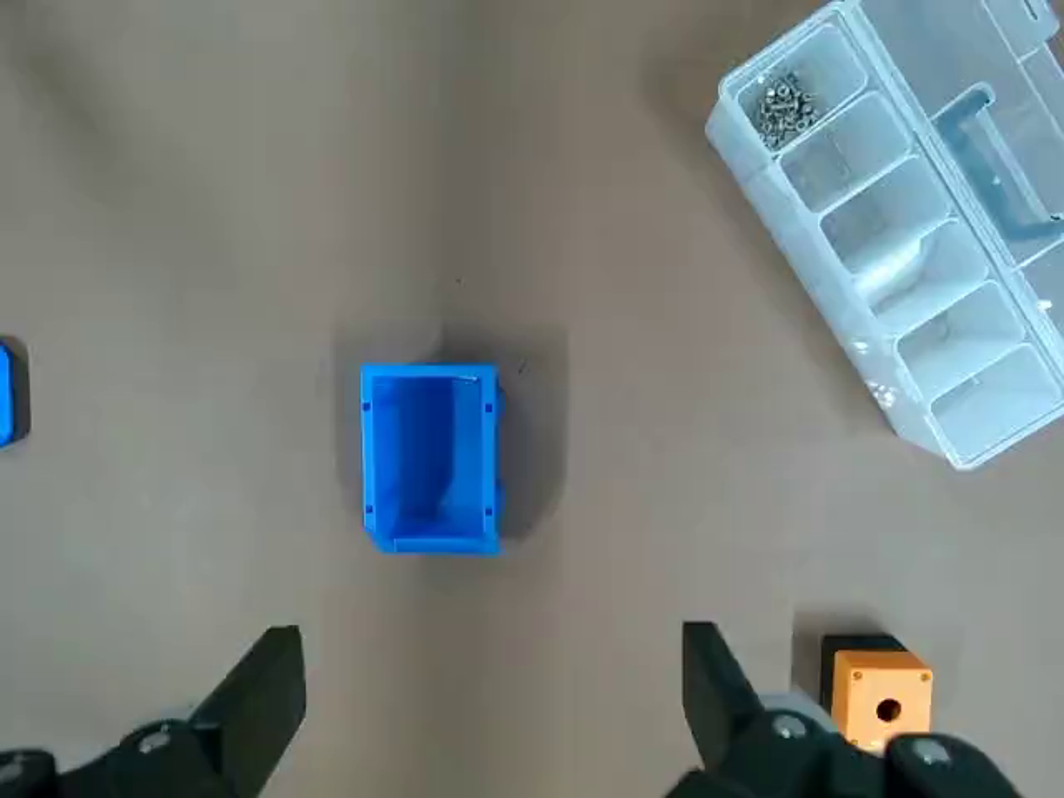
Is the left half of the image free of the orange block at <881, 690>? yes
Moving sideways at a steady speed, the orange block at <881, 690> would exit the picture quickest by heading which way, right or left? right
